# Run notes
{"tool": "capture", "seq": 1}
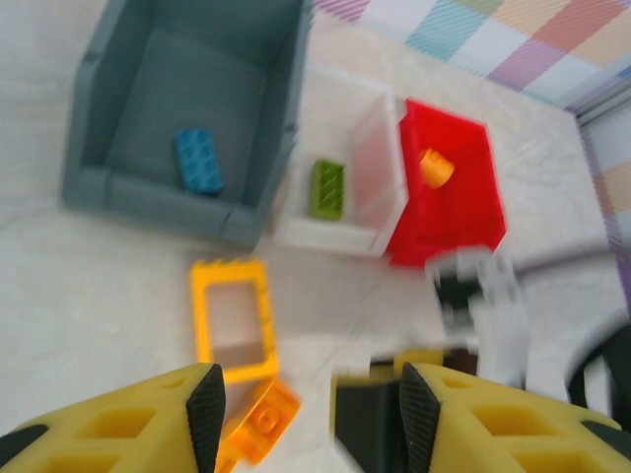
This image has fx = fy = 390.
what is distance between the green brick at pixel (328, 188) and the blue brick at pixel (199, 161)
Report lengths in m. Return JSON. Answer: {"value_m": 0.136}
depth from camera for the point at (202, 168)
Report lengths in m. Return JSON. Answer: {"value_m": 0.360}
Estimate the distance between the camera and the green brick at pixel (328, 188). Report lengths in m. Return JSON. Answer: {"value_m": 0.415}
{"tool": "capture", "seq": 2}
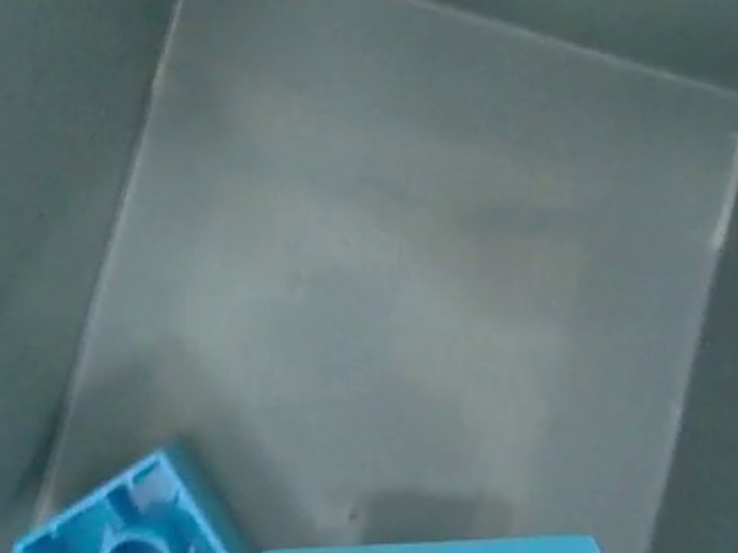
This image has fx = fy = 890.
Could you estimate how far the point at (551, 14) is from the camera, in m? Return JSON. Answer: {"value_m": 0.183}
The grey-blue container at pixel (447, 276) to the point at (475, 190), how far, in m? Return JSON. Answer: {"value_m": 0.020}
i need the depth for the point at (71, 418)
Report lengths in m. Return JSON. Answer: {"value_m": 0.183}
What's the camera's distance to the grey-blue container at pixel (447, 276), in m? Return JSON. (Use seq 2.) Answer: {"value_m": 0.191}
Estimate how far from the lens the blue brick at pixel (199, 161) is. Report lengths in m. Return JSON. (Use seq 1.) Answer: {"value_m": 0.362}
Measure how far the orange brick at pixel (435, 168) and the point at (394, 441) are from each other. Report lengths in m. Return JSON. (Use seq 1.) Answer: {"value_m": 0.357}
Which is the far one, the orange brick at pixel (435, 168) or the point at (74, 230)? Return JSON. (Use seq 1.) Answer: {"value": "orange brick at pixel (435, 168)"}
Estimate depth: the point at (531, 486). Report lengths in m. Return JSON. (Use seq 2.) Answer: {"value_m": 0.189}
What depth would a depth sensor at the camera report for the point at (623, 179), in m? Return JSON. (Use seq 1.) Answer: {"value_m": 0.696}
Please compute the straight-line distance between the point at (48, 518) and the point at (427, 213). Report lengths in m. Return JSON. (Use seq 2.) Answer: {"value_m": 0.100}
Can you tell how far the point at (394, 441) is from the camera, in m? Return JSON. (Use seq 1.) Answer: {"value_m": 0.198}
